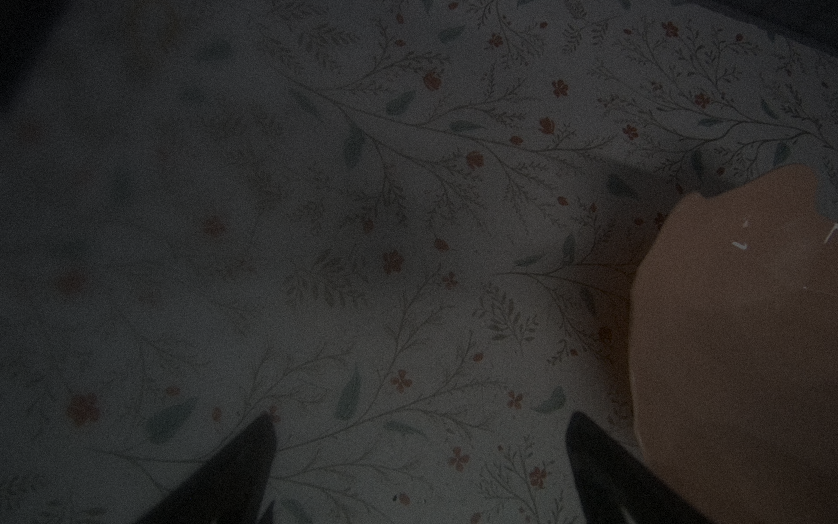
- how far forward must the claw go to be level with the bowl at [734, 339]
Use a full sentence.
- Looking down the gripper's axis, the fingertips are behind the bowl at [734, 339] by 12.1 cm.
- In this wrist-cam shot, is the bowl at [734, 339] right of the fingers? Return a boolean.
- true
